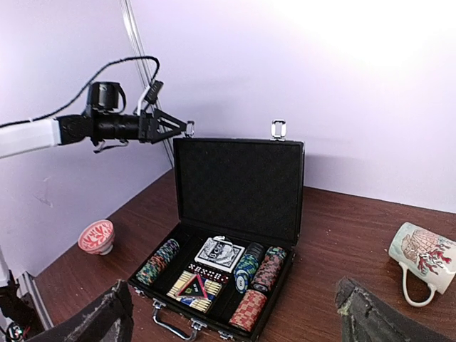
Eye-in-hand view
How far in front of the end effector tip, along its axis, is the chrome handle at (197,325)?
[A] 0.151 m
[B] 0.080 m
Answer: A
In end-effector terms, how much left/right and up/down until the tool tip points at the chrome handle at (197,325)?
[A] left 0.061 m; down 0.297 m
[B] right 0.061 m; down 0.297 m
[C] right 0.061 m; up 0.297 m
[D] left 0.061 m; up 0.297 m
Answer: A
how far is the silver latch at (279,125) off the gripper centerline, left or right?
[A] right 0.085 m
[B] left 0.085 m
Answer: A
